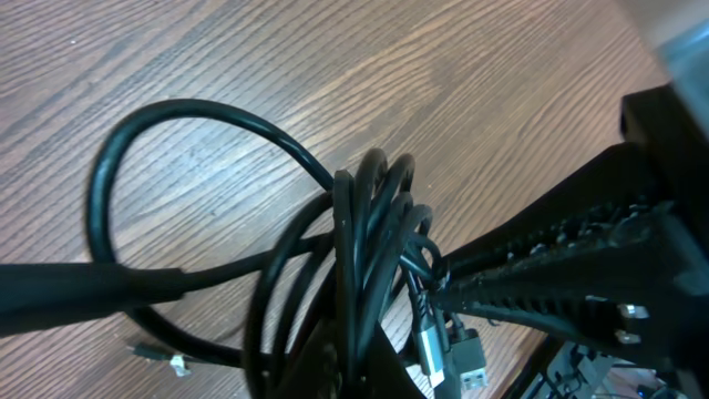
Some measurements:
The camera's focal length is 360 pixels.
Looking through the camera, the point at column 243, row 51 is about 31.9 centimeters away.
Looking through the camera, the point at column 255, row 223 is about 31.1 centimeters away.
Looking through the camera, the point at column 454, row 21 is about 40.4 centimeters away.
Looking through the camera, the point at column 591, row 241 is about 10.3 centimeters away.
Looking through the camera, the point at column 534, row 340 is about 40.5 centimeters away.
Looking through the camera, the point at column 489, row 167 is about 40.4 centimeters away.
